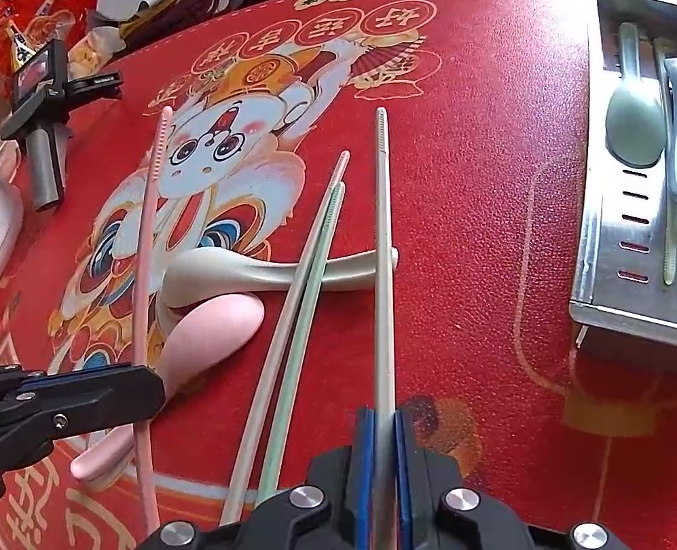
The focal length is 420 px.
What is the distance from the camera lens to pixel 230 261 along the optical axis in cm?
21.7

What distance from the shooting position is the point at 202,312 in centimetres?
20.4

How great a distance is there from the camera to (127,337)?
23.9 cm

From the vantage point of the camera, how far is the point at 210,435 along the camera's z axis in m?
0.18

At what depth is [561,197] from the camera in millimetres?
184

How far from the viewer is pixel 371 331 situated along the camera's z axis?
0.18 metres

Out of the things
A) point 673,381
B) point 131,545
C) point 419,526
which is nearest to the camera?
point 419,526

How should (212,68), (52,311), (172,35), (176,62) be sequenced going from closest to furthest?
(52,311)
(212,68)
(176,62)
(172,35)

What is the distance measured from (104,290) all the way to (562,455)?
0.987 ft

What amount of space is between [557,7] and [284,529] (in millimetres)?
414

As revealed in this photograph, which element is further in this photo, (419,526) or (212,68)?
(212,68)

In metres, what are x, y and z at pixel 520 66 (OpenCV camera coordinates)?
(0.122, -0.148, 0.246)

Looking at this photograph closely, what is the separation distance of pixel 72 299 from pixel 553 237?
33.6 centimetres

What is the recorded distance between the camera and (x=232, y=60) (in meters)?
0.41

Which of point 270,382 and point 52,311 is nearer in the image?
point 270,382

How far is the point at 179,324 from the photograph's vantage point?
0.20 meters

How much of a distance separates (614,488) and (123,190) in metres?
0.40

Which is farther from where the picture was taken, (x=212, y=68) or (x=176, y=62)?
(x=176, y=62)

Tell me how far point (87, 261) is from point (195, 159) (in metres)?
0.12

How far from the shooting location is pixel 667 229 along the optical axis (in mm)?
150

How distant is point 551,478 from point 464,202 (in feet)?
0.44

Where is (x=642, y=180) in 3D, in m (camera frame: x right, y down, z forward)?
(0.153, -0.053, 0.170)

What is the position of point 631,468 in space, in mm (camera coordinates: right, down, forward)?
(106, 70, 113)
